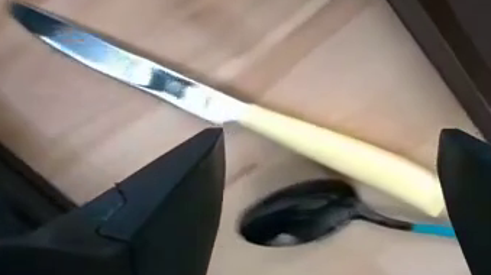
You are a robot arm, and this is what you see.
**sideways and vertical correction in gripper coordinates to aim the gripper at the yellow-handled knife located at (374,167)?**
Right: 2.8 cm, then down: 6.8 cm

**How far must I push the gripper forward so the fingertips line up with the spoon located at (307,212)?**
9.9 cm

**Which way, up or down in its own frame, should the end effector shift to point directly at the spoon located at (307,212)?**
Down

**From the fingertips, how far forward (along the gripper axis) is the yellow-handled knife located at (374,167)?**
10.6 cm

